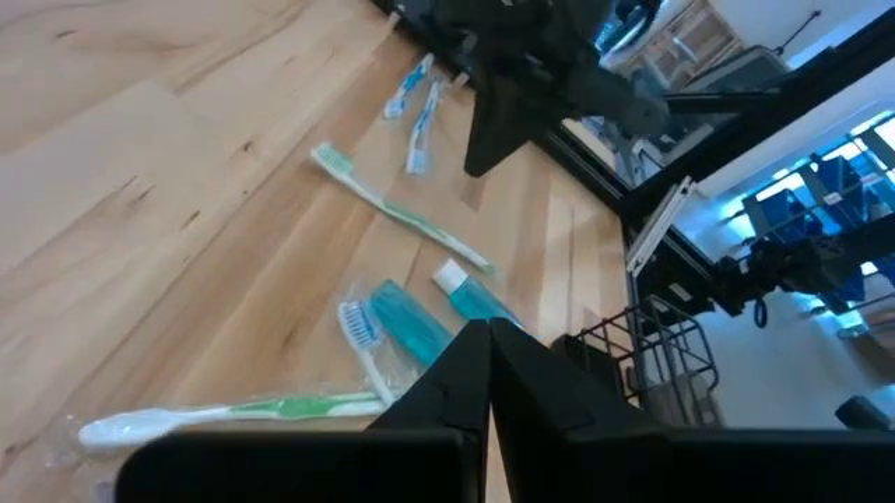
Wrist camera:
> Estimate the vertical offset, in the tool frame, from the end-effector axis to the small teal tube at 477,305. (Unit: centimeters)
10.5 cm down
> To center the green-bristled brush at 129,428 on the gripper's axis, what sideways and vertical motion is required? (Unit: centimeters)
14.6 cm left, then 7.8 cm down
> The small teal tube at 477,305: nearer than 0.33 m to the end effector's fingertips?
yes
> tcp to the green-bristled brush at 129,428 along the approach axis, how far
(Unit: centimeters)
approximately 5.6 cm
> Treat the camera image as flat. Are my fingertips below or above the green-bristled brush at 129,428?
above
